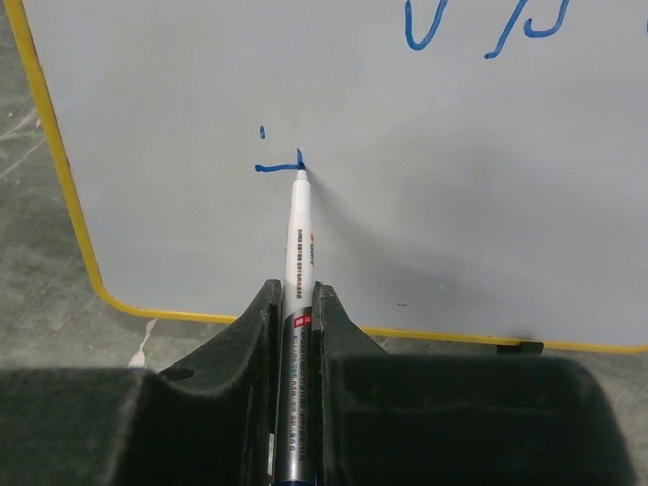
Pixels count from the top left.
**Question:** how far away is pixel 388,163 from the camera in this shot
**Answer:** 194 millimetres

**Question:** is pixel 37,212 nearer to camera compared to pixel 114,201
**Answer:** no

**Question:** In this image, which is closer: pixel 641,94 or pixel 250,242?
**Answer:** pixel 641,94

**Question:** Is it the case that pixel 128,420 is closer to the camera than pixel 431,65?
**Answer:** yes

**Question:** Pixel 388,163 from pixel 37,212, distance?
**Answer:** 235 millimetres

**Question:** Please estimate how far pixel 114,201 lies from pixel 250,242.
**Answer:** 67 millimetres

